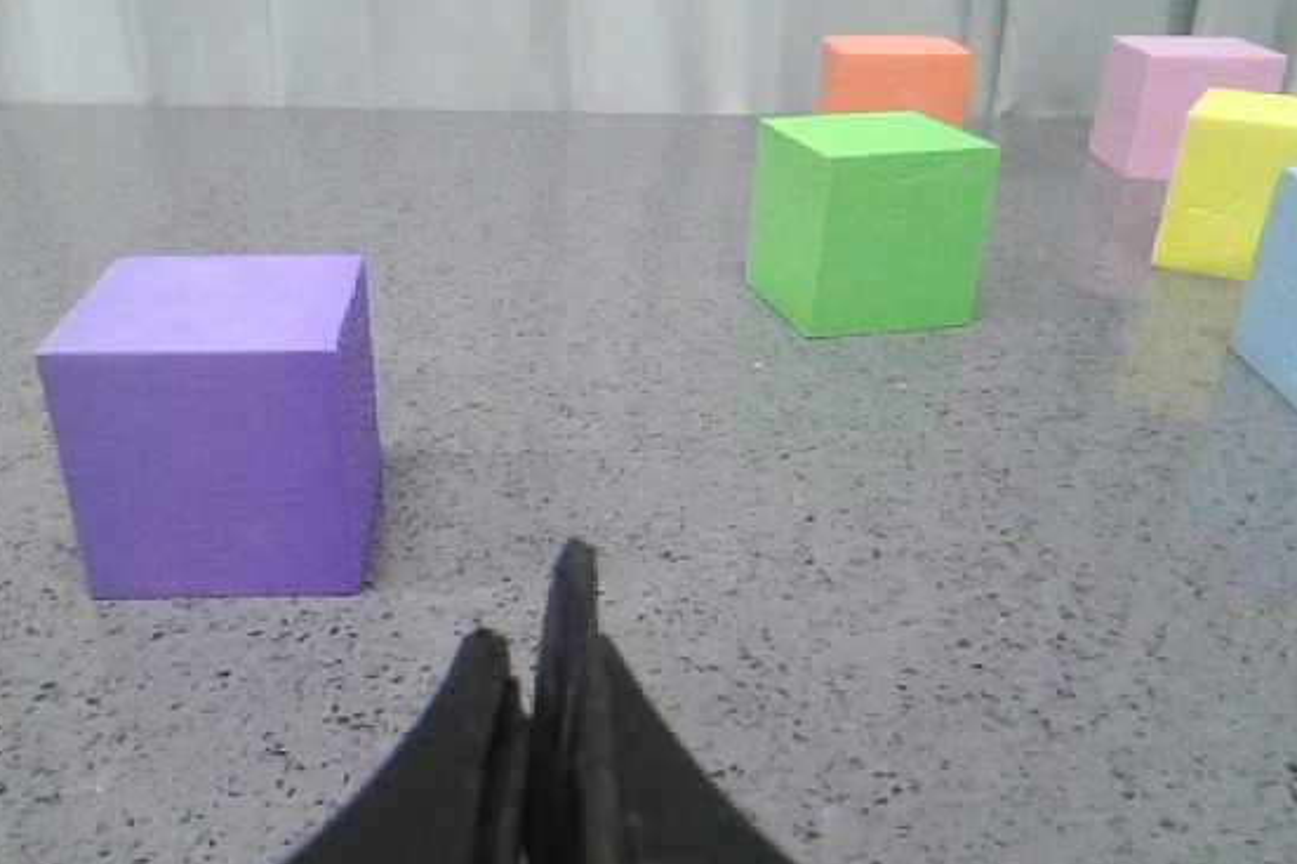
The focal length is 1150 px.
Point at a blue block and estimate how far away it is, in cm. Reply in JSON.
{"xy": [1267, 335], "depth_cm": 36.3}
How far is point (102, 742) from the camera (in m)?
0.216
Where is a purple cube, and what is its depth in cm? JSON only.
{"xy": [205, 377], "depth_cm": 23.3}
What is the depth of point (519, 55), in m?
0.719
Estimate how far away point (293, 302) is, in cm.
25.5
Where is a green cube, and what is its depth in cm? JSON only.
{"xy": [869, 201], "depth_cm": 37.4}
